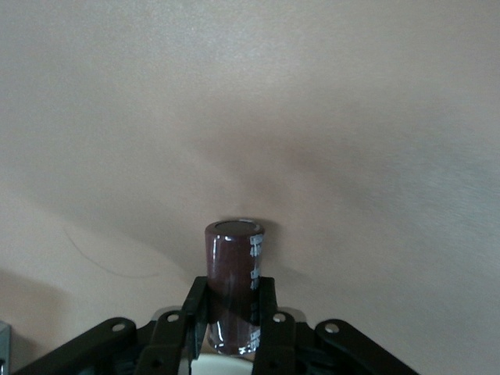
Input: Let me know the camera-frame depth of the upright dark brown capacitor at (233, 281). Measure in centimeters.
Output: 14.2
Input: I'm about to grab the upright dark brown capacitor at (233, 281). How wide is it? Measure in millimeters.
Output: 24
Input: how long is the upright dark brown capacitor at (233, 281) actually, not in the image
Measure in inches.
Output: 2.6
